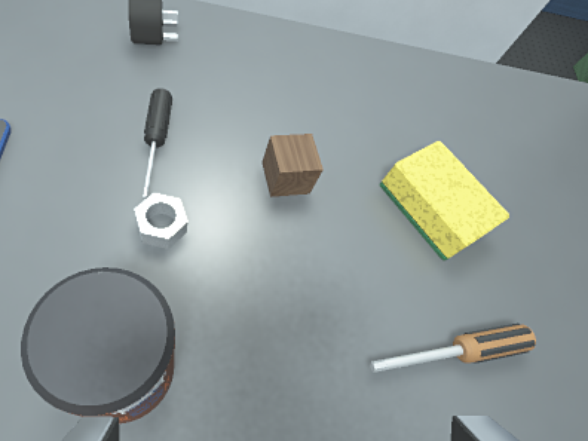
Query: Distance of the spot at column 385, row 74 from the lens?
[A] 20.1 in [B] 43.8 in [C] 9.2 in
Result: A
Query: Find the distance between the block seen at column 291, row 165 and the camera.
[A] 24.1 in [B] 40.9 in [C] 69.3 in [D] 14.2 in
Result: D
Query: I'd like to know the distance between the spot at column 287, row 86 and the spot at column 214, row 293.
[A] 17.6 in [B] 9.8 in [C] 5.5 in
Result: B
Query: depth from camera for the screwdriver seen at column 471, row 348
[A] 28.7 in [B] 61.2 in [C] 13.5 in
Result: C
Query: the camera and the nut seen at column 165, row 208 more than 7.6 in apart?
[A] Yes [B] No
Result: A
